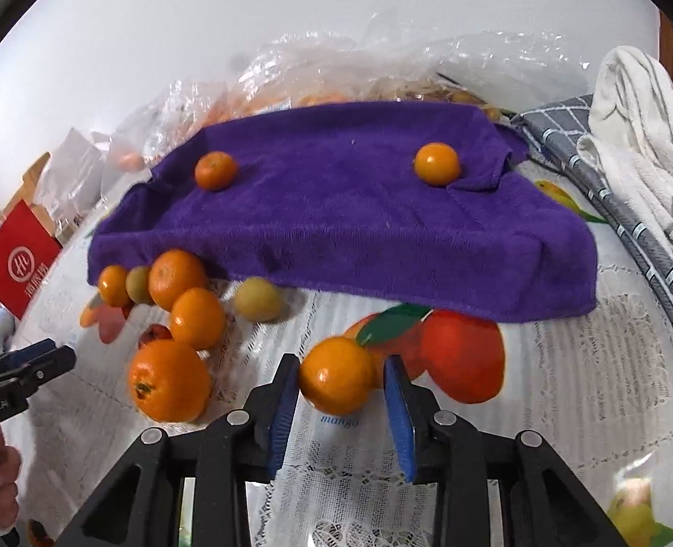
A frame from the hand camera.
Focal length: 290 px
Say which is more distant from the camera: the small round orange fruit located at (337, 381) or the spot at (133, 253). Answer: spot at (133, 253)
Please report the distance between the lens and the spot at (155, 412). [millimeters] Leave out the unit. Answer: 102
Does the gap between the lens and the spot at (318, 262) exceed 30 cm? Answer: Nope.
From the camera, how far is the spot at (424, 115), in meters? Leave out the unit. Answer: 0.252
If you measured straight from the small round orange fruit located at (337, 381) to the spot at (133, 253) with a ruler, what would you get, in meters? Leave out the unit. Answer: 0.190
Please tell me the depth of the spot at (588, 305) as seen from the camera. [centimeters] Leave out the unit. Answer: 12.0
